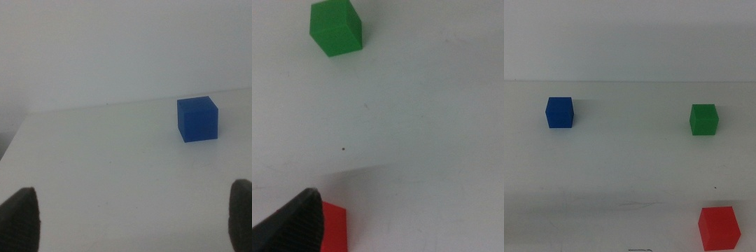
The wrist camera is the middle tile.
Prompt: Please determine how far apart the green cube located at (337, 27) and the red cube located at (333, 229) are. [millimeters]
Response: 237

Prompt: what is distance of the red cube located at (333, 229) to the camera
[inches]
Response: 12.3

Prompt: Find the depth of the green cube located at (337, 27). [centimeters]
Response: 39.5

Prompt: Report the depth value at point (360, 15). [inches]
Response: 18.3

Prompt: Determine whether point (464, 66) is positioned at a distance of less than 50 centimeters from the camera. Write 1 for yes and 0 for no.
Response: 1

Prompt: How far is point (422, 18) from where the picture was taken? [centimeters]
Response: 42.3

